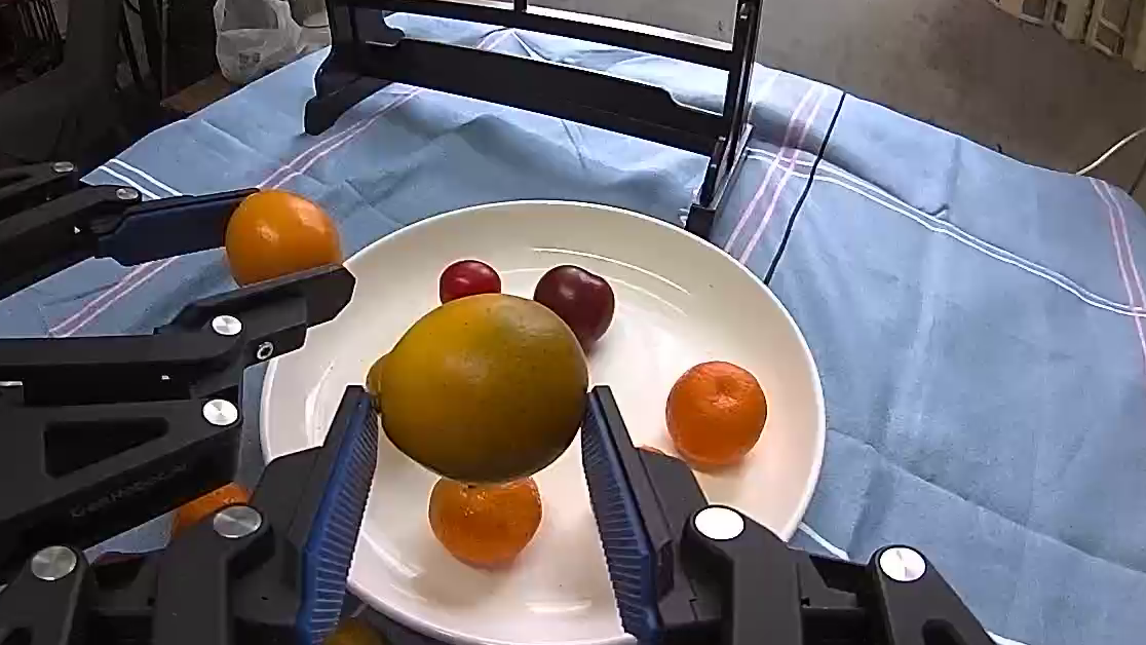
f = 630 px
**In comparison to the bigger orange near (279, 232), how is the white plate near (684, 306) placed relative to the camera: closer or farther?**
farther

**Looking at the bigger orange near (279, 232), would the yellow fruit near (485, 380) have to come closer to the camera or go farther from it to end up there?**
farther

**Going by the photo, to move the yellow fruit near (485, 380) to where the bigger orange near (279, 232) is, would you go right or left?**
left

**In the camera view, which way is the white plate near (684, 306) from the bigger orange near (279, 232): left or right?**
right

